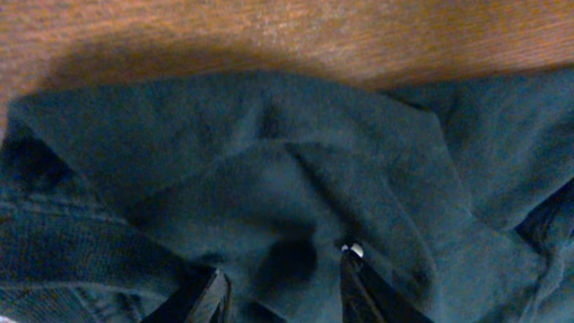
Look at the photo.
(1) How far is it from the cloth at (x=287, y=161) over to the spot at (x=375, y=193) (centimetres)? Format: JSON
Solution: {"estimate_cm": 3.6}
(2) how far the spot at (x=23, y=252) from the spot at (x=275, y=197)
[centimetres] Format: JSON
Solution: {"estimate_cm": 7.2}
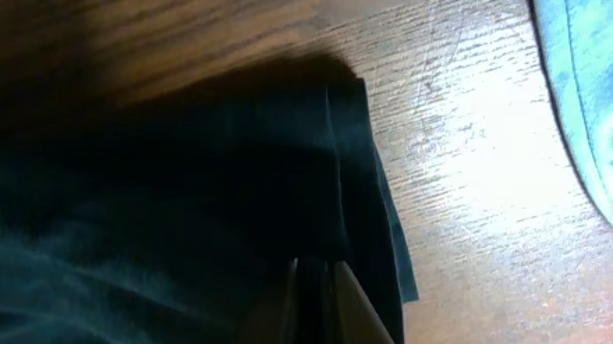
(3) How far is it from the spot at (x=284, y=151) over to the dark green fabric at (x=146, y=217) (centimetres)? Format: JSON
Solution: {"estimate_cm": 5.6}
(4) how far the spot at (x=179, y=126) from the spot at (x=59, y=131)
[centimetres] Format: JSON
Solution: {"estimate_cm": 4.1}
